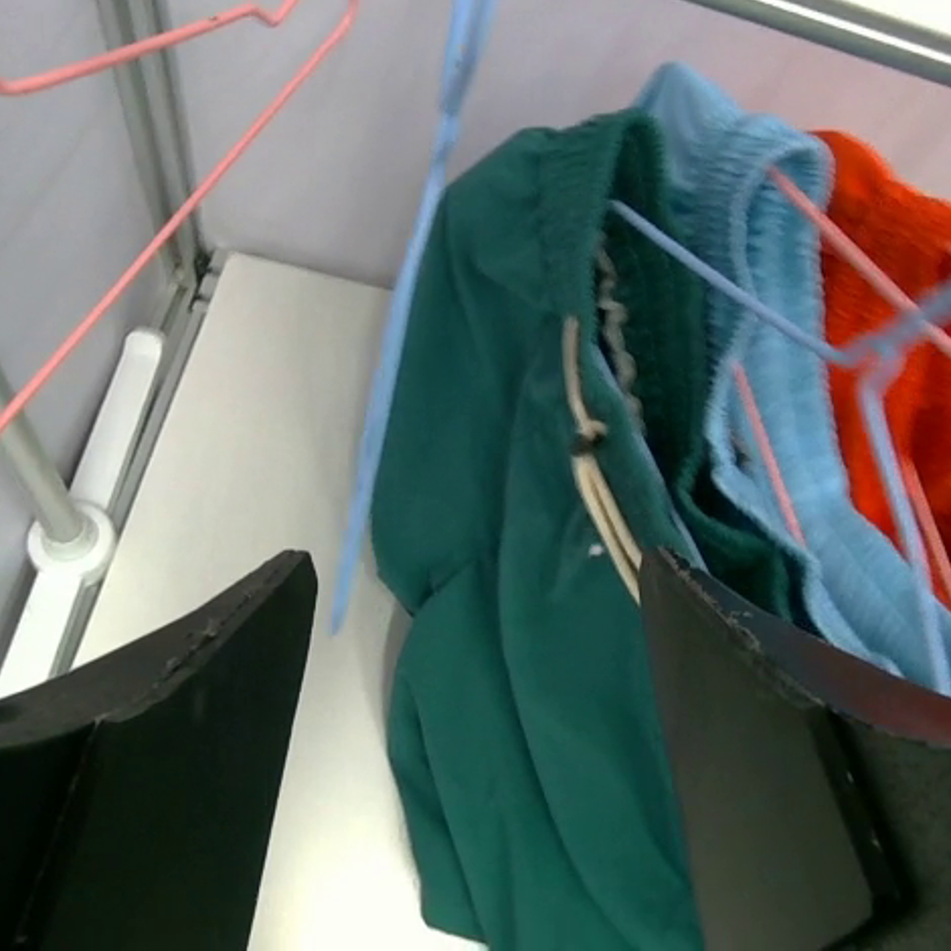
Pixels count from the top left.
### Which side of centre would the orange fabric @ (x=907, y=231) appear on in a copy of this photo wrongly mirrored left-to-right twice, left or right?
Right.

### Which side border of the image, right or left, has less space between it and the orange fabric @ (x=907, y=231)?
Right.

